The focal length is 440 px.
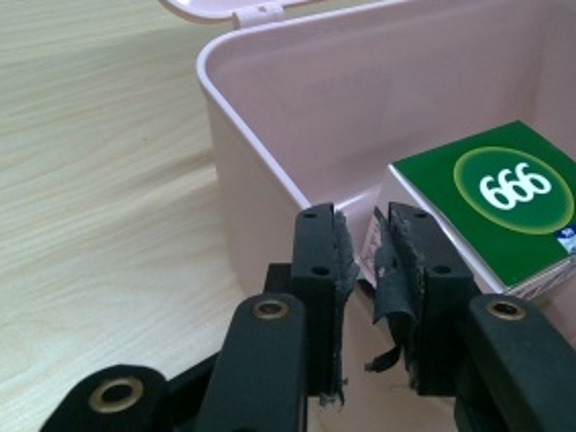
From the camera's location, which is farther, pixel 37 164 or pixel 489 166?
pixel 37 164

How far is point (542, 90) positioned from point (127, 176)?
268mm

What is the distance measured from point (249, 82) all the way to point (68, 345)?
0.15 meters

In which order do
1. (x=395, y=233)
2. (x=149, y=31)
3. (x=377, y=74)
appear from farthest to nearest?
1. (x=149, y=31)
2. (x=377, y=74)
3. (x=395, y=233)

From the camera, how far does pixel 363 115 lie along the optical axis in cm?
24.2

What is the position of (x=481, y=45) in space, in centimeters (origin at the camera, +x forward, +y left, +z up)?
(24.9, -11.3, 9.9)

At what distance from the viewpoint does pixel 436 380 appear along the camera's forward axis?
79mm

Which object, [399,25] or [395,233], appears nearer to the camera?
[395,233]

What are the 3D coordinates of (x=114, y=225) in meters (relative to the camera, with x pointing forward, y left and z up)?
(0.269, 0.101, -0.006)

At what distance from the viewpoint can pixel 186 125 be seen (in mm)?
329

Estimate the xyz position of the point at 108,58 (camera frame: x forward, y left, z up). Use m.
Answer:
(0.378, 0.147, 0.130)

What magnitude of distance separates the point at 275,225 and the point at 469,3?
168mm

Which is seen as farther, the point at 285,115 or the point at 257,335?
the point at 285,115

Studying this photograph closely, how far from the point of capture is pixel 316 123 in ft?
0.75

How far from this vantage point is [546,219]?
0.585 ft

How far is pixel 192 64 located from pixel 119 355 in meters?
0.25

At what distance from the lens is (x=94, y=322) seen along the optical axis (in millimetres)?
230

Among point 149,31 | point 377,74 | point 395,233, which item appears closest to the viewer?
point 395,233

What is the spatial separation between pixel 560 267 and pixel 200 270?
0.587 ft

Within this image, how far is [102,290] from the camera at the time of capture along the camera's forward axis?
0.792 feet

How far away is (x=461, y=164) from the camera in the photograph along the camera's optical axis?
19.8cm

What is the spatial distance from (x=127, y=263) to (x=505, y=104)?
254 millimetres

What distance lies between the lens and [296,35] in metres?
0.19
